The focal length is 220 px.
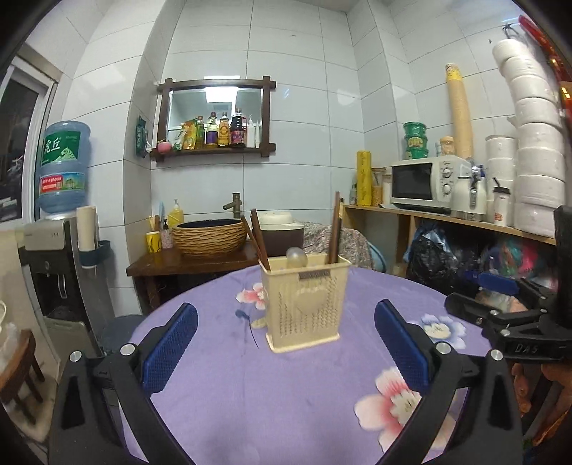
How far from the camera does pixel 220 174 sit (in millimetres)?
1253

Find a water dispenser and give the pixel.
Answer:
(61, 222)

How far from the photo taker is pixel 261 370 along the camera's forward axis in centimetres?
30.2

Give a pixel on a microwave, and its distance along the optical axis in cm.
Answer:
[425,184], 89.1 cm

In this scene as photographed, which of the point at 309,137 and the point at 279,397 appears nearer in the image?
the point at 279,397

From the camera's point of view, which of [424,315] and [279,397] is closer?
[279,397]

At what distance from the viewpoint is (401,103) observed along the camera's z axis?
110.0cm

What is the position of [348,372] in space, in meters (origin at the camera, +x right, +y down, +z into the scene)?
(0.097, 0.208, 0.292)

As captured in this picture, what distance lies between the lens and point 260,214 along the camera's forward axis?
935mm

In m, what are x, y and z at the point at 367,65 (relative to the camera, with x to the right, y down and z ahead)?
(0.627, -1.350, 1.218)

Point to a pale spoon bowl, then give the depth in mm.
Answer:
(296, 257), 380 mm

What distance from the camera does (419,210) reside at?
38.41 inches

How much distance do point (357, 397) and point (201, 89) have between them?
1.613 m

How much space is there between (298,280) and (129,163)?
0.997 metres

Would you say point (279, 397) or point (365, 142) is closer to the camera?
point (279, 397)

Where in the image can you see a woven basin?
(209, 238)

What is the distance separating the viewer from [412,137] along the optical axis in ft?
3.239

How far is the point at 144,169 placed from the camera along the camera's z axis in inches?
40.08

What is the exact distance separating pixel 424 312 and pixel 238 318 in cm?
43.5

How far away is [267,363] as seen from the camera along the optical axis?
1.046ft

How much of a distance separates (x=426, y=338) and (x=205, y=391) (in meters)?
0.305

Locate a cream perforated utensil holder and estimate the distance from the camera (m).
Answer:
[304, 304], 0.341 m
